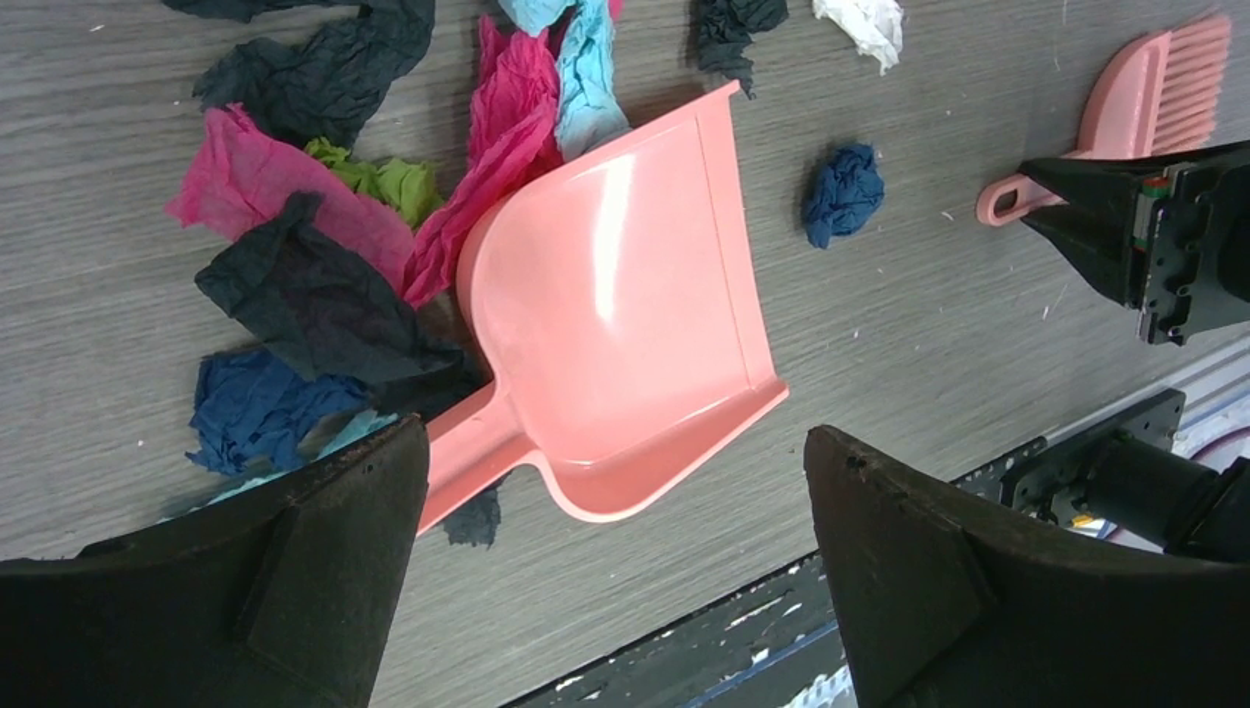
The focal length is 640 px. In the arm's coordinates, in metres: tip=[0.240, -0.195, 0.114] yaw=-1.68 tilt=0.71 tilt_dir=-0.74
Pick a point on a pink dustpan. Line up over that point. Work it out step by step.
Pink dustpan: pixel (605, 276)
Going straight down, the gripper lands at: (500, 335)
Error right in the image: about 0.043 m
Error up in the image: about 0.017 m
Image right, in the arm's axes = (cos(yaw), sin(yaw)) = (cos(-1.68), sin(-1.68)) = (-0.109, -0.994)
Image up, in the arm's axes = (-sin(yaw), cos(yaw)) = (0.994, -0.109)
Move = error right * image right + error up * image up = 0.043 * (-0.109, -0.994) + 0.017 * (0.994, -0.109) = (0.012, -0.045) m
Goal = tip + move = (0.240, -0.195) + (0.012, -0.045) = (0.252, -0.240) m
Distance to move = sqrt(0.012^2 + (-0.045)^2) = 0.047 m
Lined up already (within 0.02 m)? 0.047 >= 0.02, so no
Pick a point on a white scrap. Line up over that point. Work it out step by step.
White scrap: pixel (879, 44)
Going straight down, the gripper lands at: (500, 335)
Error right in the image: about 0.159 m
Error up in the image: about 0.104 m
Image right, in the arm's axes = (cos(yaw), sin(yaw)) = (cos(-1.68), sin(-1.68)) = (-0.109, -0.994)
Image up, in the arm's axes = (-sin(yaw), cos(yaw)) = (0.994, -0.109)
Move = error right * image right + error up * image up = 0.159 * (-0.109, -0.994) + 0.104 * (0.994, -0.109) = (0.086, -0.169) m
Goal = tip + move = (0.240, -0.195) + (0.086, -0.169) = (0.326, -0.364) m
Distance to move = sqrt(0.086^2 + (-0.169)^2) = 0.190 m
Lined up already (within 0.02 m)? 0.190 >= 0.02, so no
